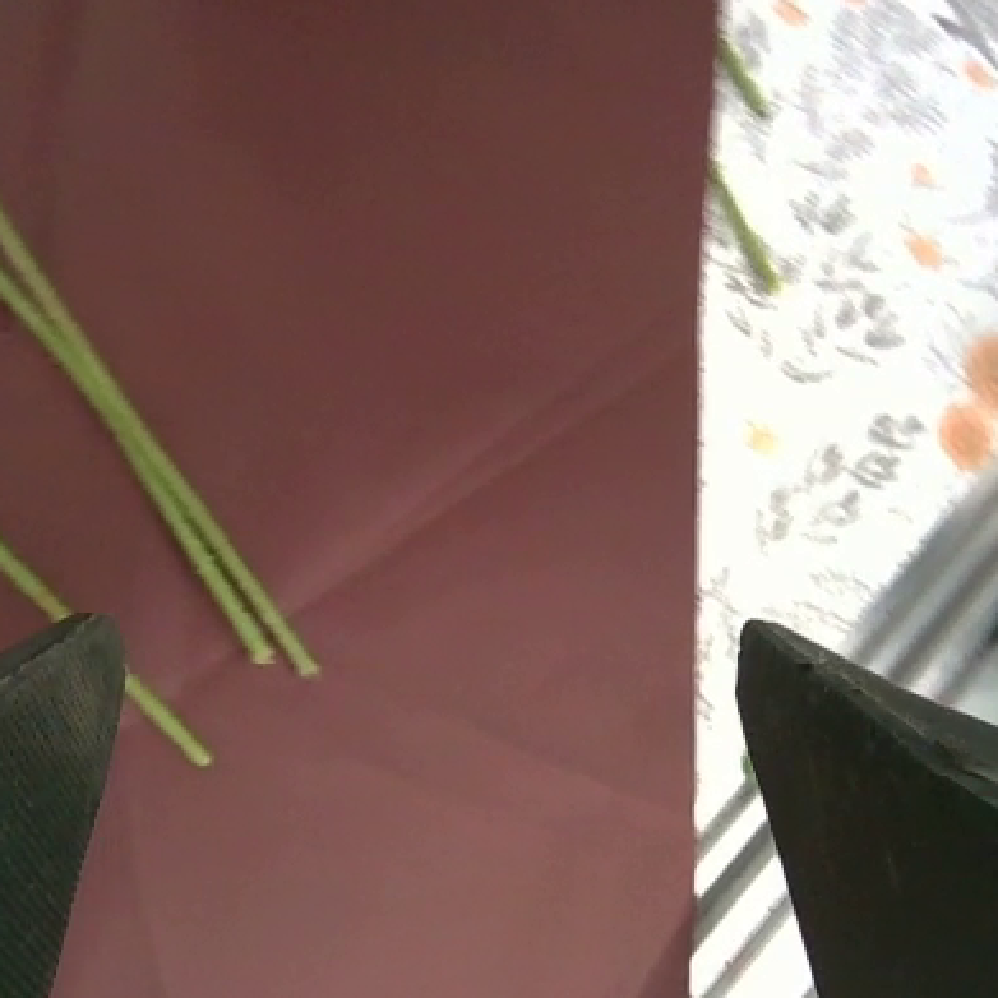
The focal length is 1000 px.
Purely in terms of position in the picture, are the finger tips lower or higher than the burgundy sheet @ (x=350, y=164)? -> lower
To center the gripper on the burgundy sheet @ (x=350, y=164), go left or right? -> left
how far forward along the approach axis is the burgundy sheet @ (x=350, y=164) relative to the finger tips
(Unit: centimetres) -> 27 centimetres
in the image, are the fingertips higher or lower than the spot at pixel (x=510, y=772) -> higher
